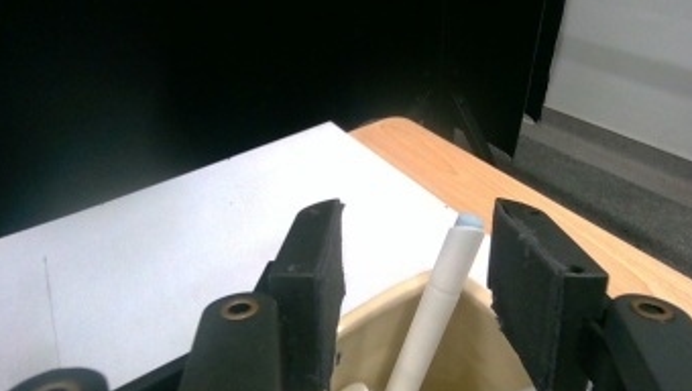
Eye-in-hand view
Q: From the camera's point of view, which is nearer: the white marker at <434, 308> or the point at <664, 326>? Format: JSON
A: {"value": "point at <664, 326>"}
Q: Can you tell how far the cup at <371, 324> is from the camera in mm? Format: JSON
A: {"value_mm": 163}
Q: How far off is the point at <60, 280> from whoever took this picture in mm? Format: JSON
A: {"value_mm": 346}
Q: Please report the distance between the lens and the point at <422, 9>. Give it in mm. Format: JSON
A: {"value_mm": 1270}
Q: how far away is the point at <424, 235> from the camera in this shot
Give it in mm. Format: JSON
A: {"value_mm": 349}
